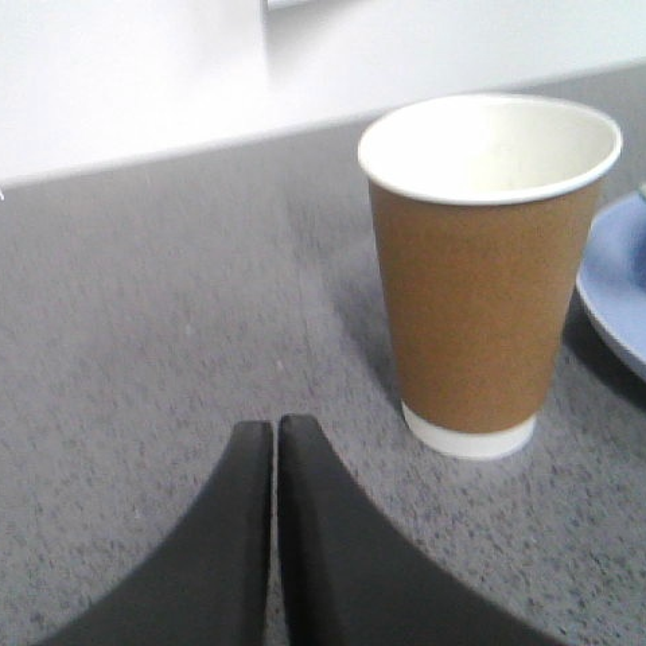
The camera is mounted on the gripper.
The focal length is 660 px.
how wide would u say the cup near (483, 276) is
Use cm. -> The width of the cup near (483, 276) is 7.2cm.
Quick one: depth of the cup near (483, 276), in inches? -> The cup near (483, 276) lies at roughly 8.7in from the camera.
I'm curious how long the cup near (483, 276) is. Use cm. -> A ruler laid along the cup near (483, 276) would read about 14.6cm.
